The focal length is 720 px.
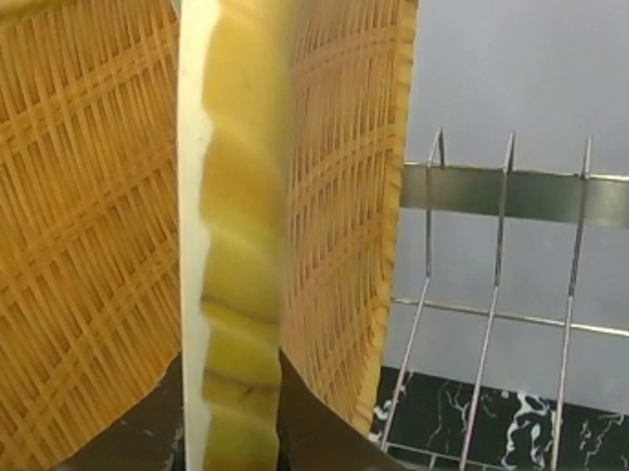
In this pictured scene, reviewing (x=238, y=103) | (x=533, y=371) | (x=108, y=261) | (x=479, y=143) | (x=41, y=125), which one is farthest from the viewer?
(x=533, y=371)

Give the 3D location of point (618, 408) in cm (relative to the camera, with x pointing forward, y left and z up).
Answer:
(62.1, -25.3, -14.5)

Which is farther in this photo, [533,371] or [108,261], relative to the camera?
[533,371]

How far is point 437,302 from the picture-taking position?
0.60m

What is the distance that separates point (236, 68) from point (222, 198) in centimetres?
1.4

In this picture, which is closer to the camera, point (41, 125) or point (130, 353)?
point (41, 125)

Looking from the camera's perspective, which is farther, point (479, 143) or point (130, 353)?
point (479, 143)

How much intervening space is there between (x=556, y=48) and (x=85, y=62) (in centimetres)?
28.6

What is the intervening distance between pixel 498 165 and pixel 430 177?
0.523 ft

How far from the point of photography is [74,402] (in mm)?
192

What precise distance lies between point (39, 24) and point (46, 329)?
0.08 m

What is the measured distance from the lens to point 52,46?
7.42 inches

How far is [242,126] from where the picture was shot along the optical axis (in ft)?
0.26

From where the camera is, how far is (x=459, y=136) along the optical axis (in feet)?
1.53

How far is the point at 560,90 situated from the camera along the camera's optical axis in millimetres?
424

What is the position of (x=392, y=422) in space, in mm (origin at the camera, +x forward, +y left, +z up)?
(643, -68, -167)

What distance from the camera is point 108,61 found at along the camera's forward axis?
8.42 inches

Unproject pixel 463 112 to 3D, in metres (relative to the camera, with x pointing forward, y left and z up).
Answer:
(0.453, -0.090, 0.075)

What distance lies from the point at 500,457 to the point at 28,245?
0.52 metres

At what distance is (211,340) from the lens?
0.08 m

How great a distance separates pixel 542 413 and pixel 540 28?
36.0cm

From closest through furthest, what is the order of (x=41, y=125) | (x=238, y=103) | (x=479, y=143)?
1. (x=238, y=103)
2. (x=41, y=125)
3. (x=479, y=143)

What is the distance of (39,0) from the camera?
7.02 inches
